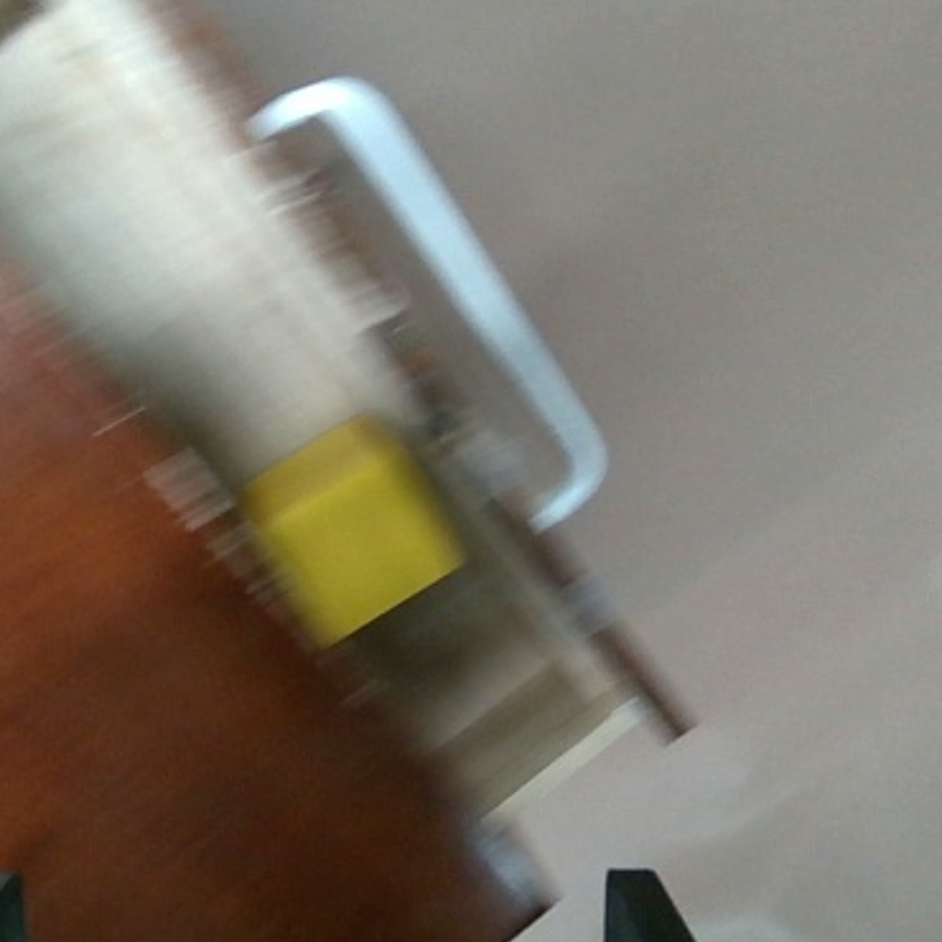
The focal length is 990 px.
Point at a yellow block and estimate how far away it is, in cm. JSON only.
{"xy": [355, 530], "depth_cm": 31.7}
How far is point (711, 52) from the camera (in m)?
0.46
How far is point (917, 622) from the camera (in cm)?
60.1
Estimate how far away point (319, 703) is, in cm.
28.7
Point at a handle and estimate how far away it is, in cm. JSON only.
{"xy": [360, 118], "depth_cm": 29.4}
